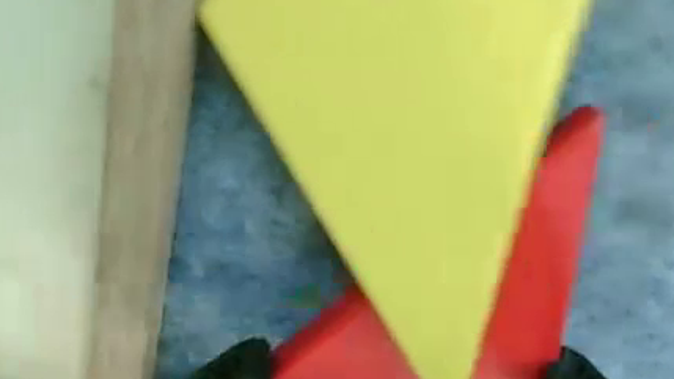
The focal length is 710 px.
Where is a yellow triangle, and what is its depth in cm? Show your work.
Location: (396, 40)
Edges: (207, 30), (542, 138)
Size in the image = √((542 - 207)² + (138 - 30)²) = 352 px
Physical size ≈ 4.5 cm
Depth = focal length × physical size / size in the image = 710 × 4.5 / 352 = 9.1 cm
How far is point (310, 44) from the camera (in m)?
0.090
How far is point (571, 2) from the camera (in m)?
0.082
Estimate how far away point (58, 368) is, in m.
0.130
